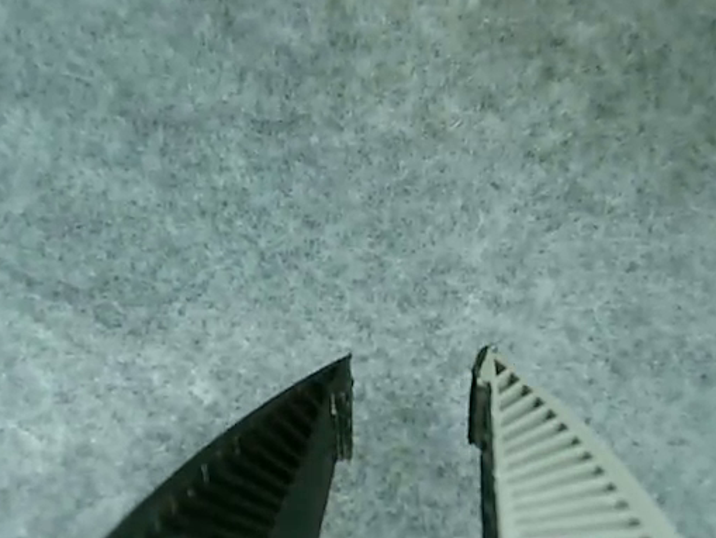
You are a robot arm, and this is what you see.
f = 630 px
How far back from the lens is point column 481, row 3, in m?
Depth: 0.145 m.
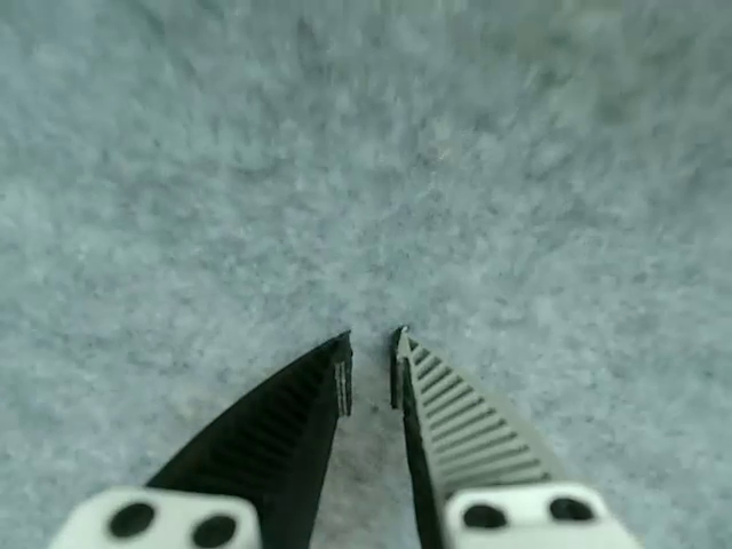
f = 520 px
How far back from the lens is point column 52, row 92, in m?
Depth: 0.104 m.
